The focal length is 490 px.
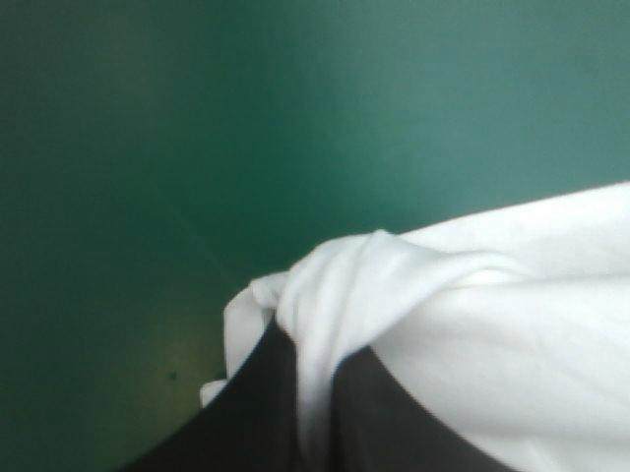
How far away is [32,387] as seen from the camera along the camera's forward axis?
6.97 inches

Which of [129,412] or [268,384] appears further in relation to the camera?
[129,412]

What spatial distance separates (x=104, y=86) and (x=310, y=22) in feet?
0.257

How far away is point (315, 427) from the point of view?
92mm

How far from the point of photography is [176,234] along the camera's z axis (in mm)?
174

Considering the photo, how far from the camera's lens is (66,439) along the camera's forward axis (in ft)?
0.570

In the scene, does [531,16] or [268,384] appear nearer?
[268,384]

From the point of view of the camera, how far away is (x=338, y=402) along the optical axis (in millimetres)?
77

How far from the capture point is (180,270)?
0.173 metres

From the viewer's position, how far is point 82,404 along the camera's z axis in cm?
17.4

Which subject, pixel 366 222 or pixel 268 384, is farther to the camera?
pixel 366 222

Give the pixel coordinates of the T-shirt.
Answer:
[472,325]

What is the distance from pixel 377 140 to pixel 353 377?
9.6 centimetres

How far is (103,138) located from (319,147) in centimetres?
8.0

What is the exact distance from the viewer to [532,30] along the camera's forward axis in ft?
0.511

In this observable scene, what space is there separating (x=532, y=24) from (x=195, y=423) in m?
0.151

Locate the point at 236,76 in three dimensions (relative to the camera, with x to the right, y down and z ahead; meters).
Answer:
(-0.026, -0.048, 0.171)

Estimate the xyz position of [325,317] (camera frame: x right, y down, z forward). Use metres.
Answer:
(0.003, 0.022, 0.101)
